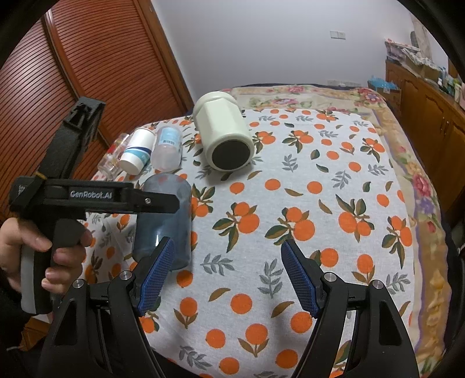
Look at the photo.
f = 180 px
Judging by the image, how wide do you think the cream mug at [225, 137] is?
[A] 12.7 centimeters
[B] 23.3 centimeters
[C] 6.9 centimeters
C
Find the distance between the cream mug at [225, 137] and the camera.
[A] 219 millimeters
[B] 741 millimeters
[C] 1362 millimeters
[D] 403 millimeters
A
